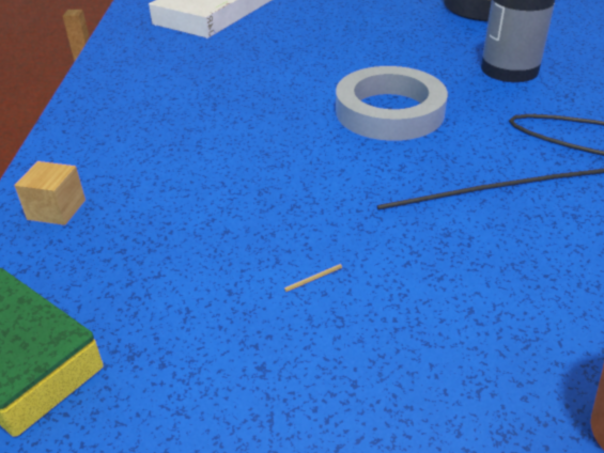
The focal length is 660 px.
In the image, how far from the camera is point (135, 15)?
90.2cm

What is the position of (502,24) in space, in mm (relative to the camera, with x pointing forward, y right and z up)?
(697, 212, 214)

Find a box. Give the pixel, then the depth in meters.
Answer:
[217,0], 0.861 meters

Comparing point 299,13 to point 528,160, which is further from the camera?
point 299,13

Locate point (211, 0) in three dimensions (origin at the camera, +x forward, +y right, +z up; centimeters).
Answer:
(86.2, -11.9, 29.5)

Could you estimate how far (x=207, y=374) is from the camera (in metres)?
0.429

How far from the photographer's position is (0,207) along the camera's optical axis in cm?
57.3

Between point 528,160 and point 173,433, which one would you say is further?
point 528,160

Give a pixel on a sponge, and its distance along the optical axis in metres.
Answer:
(20, 350), 0.404 metres

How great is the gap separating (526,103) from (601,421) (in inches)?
15.96

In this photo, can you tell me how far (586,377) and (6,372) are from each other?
1.173 ft

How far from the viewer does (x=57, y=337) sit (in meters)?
0.412

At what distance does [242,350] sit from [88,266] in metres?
0.152

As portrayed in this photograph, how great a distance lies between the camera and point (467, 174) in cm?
59.6

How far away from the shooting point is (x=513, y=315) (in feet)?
1.518

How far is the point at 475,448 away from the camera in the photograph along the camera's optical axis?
15.10 inches

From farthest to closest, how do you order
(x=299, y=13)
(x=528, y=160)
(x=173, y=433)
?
(x=299, y=13)
(x=528, y=160)
(x=173, y=433)

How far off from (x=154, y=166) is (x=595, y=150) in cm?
41.2

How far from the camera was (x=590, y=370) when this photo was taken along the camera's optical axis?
425mm
